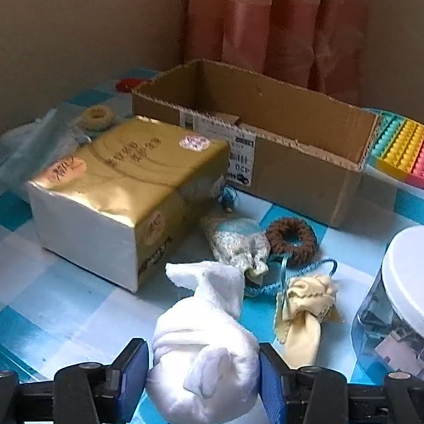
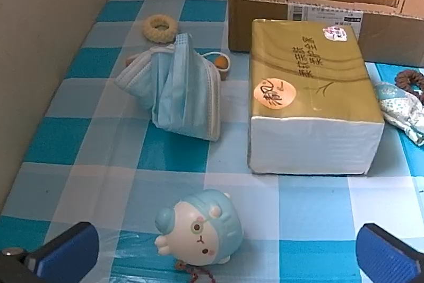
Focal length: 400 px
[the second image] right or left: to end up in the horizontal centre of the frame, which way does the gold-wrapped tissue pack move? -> left
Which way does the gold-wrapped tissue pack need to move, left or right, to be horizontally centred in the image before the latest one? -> right
